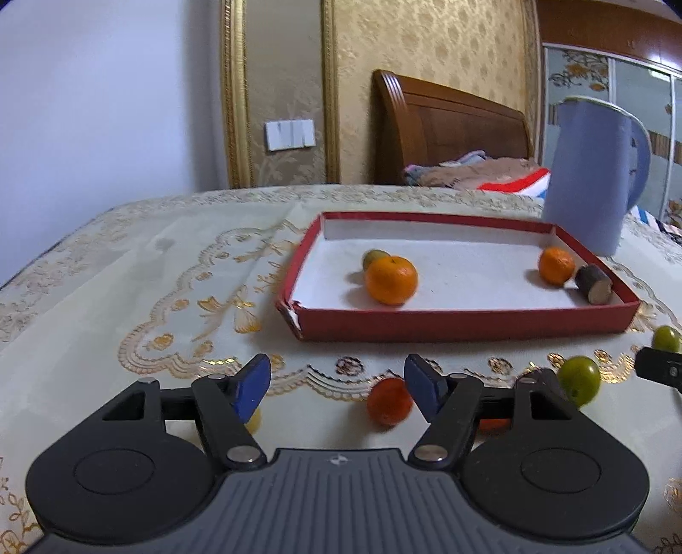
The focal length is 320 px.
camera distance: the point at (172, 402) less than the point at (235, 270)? Yes
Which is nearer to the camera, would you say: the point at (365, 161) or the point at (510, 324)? The point at (510, 324), I think.
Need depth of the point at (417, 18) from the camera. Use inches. Somewhere near 44.4 inches.
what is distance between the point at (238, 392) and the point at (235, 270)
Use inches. Roughly 10.0 inches.
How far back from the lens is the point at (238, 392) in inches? I'd estimate 3.9 inches.
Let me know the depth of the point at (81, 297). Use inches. The camera is 10.4 inches from the point at (81, 297).
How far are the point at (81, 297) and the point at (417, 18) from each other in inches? My estimate is 67.3 inches.
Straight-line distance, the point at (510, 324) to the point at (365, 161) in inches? That's roughly 45.6 inches.
